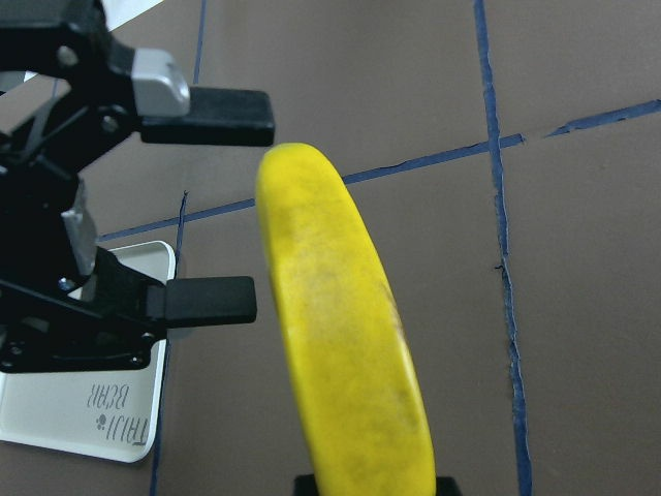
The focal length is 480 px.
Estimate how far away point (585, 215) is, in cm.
37.2
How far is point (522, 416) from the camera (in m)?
0.359
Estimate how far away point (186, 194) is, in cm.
63.4
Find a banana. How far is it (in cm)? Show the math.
Location: (352, 372)
Edges: (283, 338), (396, 310)
Apparent span = sqrt((396 - 283)^2 + (338 - 310)^2) = 116 px
Real span ≈ 3.3 cm
Depth = focal length * real span / apparent span = 480 * 3.3 / 116 = 13.7 cm
